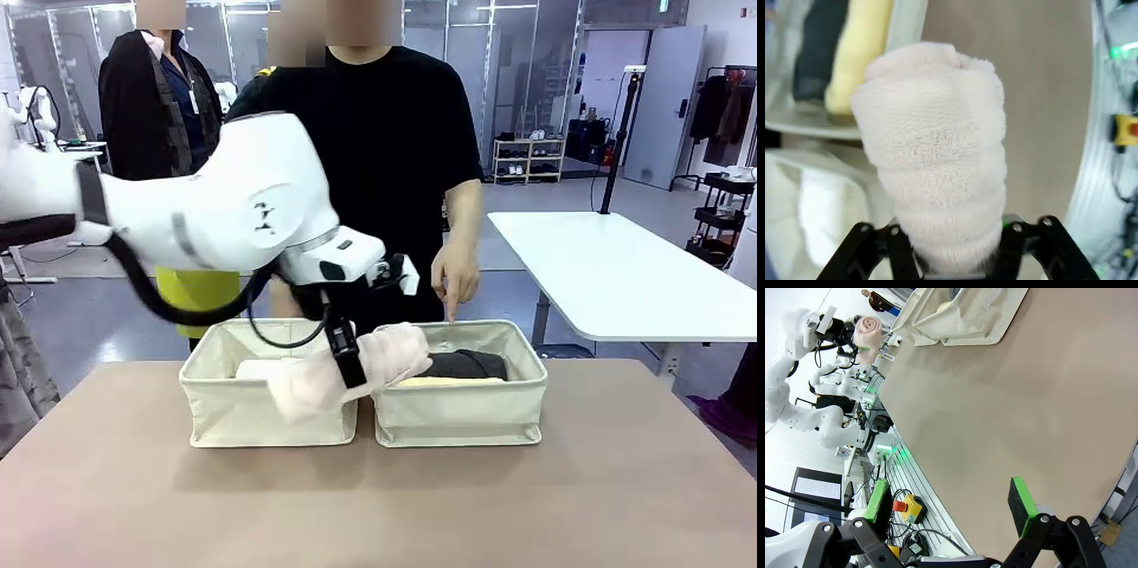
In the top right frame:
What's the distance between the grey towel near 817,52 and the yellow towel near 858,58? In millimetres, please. 73 mm.
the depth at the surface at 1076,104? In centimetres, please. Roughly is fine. 32 cm.
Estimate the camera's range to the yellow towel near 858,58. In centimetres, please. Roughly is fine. 25 cm.
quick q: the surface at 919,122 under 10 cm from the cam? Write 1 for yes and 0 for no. 1
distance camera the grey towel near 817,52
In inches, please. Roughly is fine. 10 in.
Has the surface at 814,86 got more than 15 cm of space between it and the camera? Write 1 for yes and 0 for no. 1
